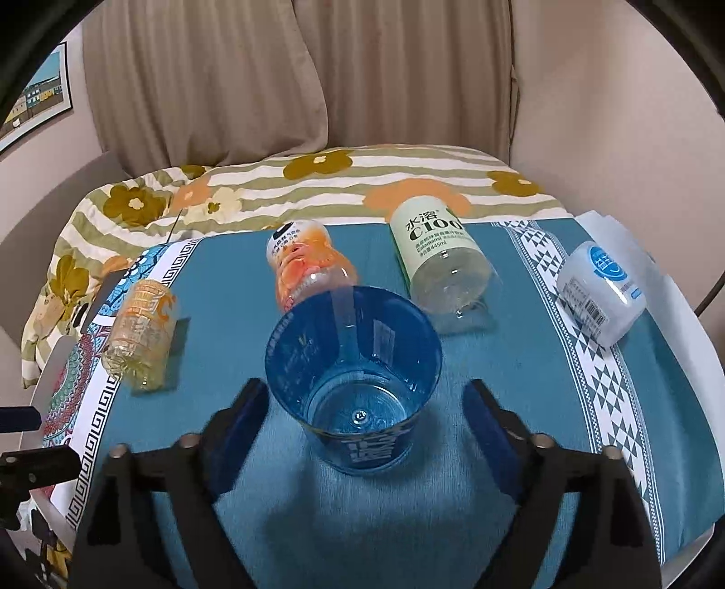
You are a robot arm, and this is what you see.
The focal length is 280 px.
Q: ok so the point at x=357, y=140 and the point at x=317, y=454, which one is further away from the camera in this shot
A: point at x=357, y=140
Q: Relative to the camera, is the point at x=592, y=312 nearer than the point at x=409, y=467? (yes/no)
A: No
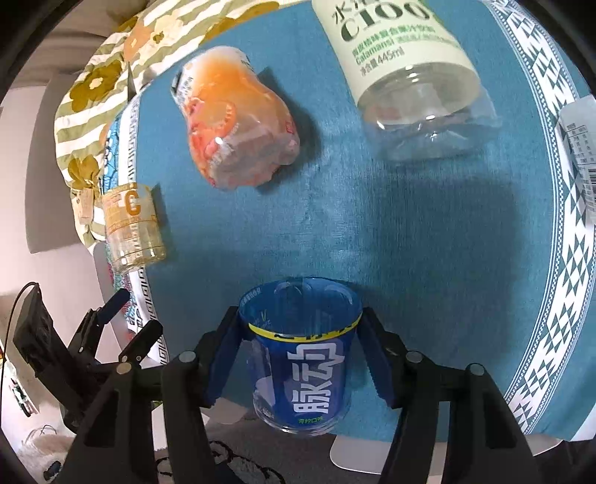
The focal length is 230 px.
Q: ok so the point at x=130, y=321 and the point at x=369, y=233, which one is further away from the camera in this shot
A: point at x=130, y=321
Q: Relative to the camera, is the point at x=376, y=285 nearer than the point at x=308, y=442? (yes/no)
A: Yes
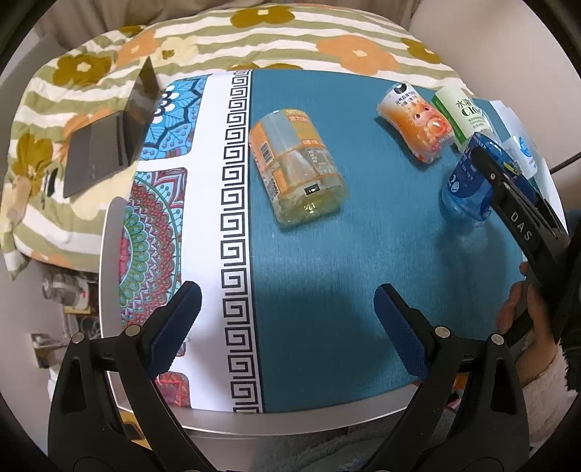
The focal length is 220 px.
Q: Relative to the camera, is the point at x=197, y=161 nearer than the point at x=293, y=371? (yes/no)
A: No
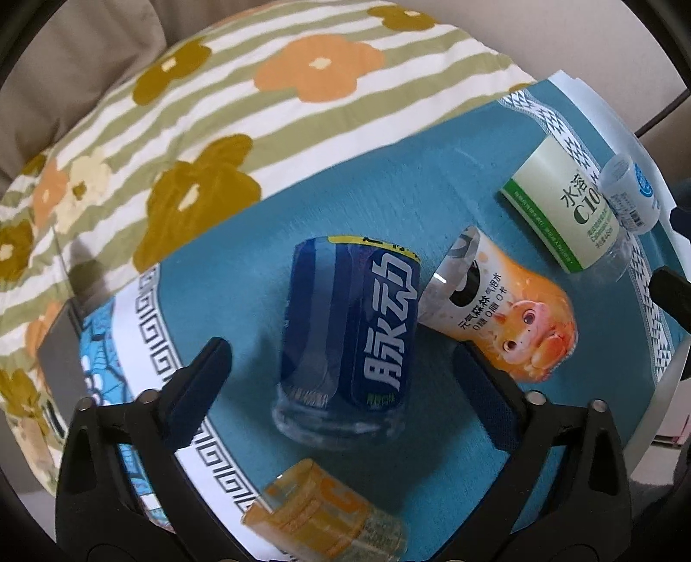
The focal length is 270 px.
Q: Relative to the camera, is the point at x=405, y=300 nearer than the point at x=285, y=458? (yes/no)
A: Yes
